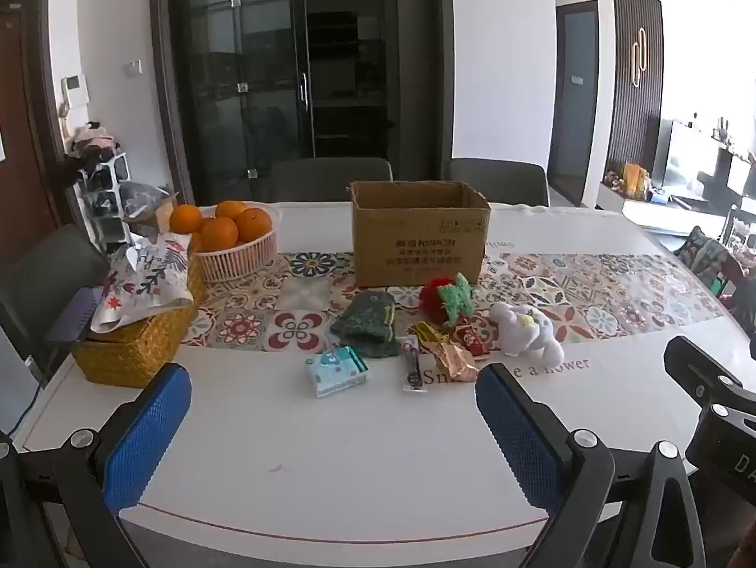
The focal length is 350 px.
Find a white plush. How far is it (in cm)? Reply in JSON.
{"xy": [528, 330], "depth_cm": 41.1}
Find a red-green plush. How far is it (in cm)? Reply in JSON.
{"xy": [450, 299], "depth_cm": 49.2}
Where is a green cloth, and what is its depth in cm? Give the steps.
Location: (365, 321)
Endpoints: (330, 330), (394, 321)
Size in the image = √((394 − 330)² + (330 − 321)²) = 65 px
True size ≈ 9.9 cm
Depth = focal length × true size ÷ size in the image = 350 × 9.9 ÷ 65 = 53.3 cm
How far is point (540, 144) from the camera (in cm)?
156.0
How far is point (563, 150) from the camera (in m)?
3.121
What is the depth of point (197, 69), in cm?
158.7
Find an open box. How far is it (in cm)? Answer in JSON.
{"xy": [419, 234], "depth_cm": 55.7}
